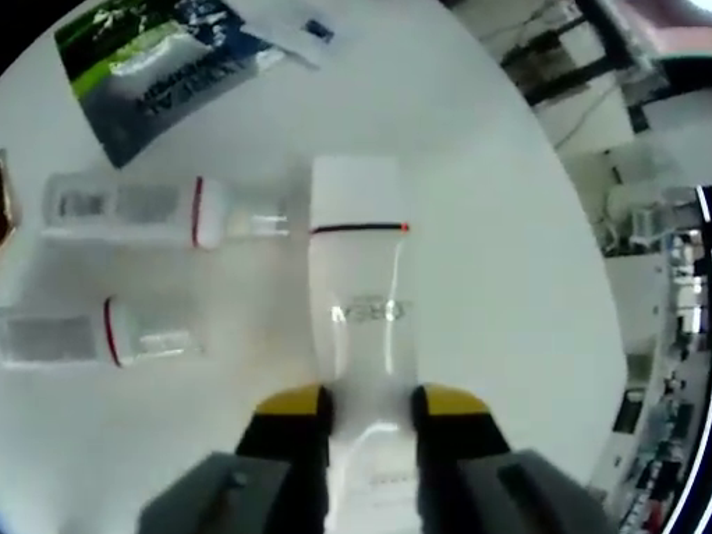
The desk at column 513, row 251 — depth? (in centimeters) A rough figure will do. 22 cm
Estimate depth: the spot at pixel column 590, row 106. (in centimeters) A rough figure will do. 99 cm
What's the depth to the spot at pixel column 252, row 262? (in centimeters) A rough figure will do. 13 cm
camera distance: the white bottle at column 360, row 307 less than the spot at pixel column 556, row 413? yep
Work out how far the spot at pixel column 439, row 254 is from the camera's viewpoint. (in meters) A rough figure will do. 0.19 m
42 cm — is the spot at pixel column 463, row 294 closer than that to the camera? yep
